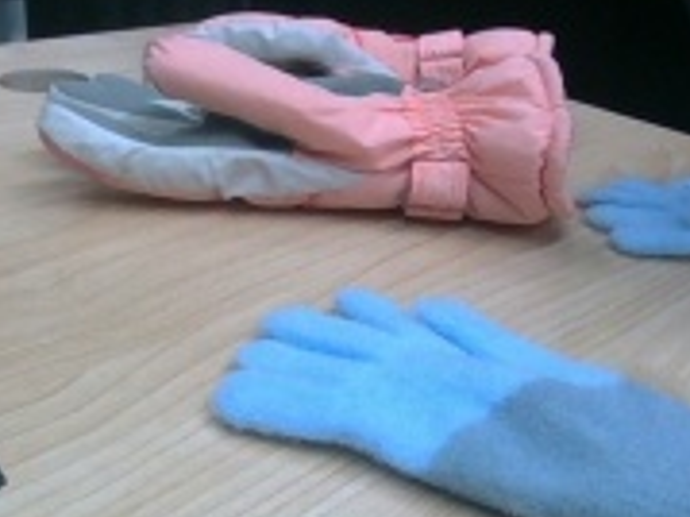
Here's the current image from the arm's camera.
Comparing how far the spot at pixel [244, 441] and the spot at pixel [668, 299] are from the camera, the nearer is the spot at pixel [244, 441].
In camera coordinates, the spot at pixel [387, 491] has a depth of 19.3 cm.
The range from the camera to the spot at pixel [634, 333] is 27.0 cm.
